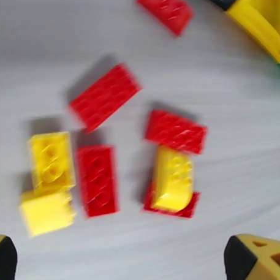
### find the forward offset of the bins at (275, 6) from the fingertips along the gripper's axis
12.8 inches ahead.

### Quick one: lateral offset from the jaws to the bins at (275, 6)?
It comes to 10.9 inches right.

